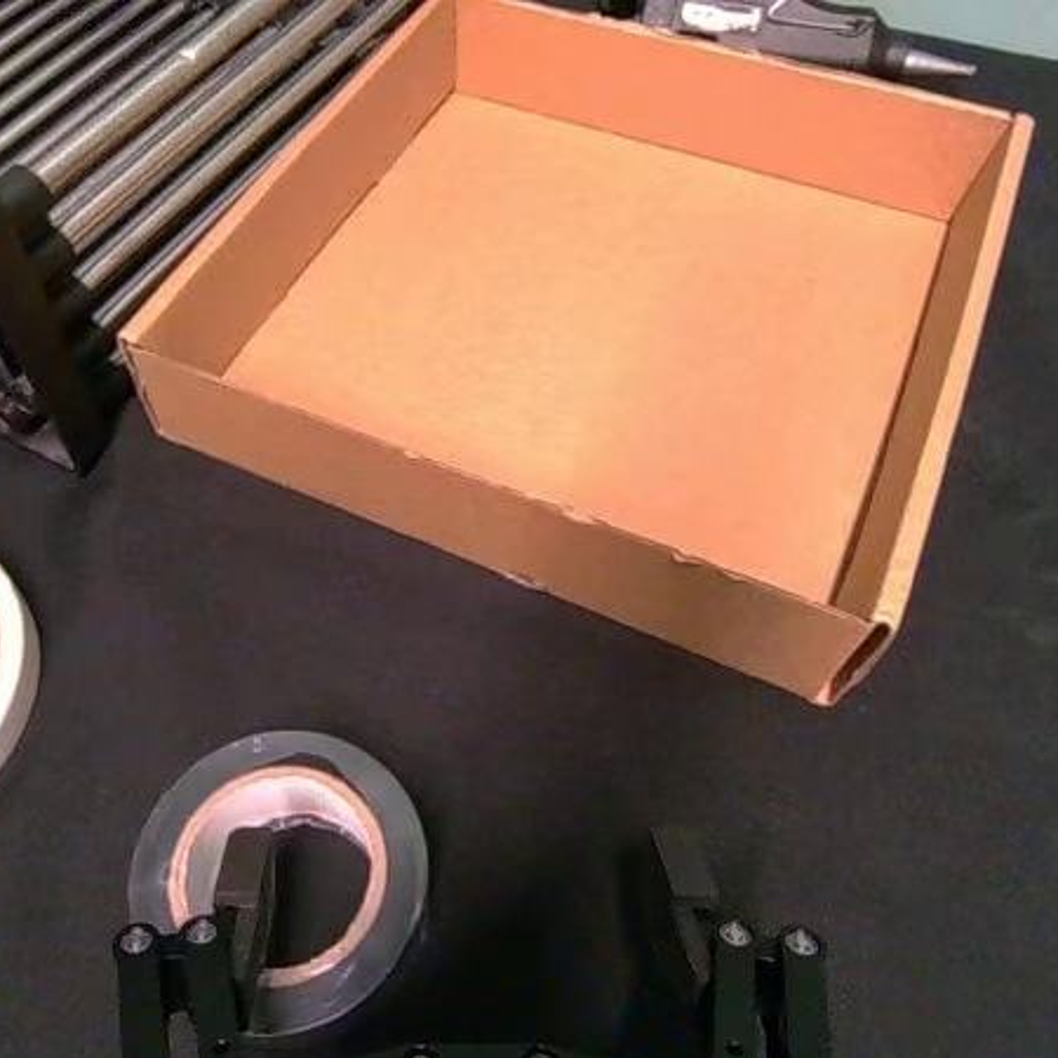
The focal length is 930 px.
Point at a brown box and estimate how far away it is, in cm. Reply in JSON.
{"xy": [598, 304], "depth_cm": 29.6}
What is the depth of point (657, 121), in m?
0.334
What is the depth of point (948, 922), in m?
0.195
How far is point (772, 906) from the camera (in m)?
0.198
